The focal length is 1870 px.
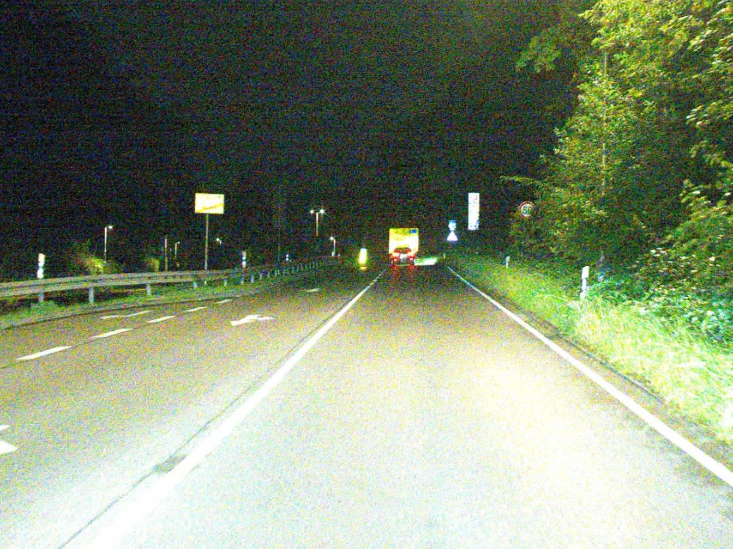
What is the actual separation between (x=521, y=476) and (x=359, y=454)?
5.37 feet

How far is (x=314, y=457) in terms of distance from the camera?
13.0 metres

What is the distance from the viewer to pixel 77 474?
1210cm

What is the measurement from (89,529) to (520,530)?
2.25 metres

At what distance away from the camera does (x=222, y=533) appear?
9687 millimetres

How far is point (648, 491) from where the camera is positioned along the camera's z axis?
37.3ft

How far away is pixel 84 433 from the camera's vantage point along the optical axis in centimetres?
1483

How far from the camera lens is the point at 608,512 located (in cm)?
1061

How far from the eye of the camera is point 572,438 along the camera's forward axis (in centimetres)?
1440

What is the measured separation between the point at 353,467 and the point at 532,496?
196 centimetres

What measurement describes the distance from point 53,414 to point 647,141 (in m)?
15.9

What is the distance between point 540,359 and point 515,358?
60 centimetres

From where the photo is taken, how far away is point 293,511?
10.5m

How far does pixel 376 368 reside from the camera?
2220cm

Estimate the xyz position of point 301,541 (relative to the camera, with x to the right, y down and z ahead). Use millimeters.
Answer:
(-326, 1335, 9402)

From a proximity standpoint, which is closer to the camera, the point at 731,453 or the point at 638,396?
the point at 731,453

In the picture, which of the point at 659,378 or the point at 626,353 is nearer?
the point at 659,378

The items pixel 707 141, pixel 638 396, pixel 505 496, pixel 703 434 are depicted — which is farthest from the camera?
pixel 707 141

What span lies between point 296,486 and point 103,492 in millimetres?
1193

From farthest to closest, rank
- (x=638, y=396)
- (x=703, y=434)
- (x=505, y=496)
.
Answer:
(x=638, y=396) → (x=703, y=434) → (x=505, y=496)

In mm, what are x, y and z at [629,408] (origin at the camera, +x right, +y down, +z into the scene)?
(2417, 1223, 17111)

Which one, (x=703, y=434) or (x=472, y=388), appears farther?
(x=472, y=388)

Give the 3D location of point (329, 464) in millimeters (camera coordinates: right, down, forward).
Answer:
(-251, 1279, 12674)
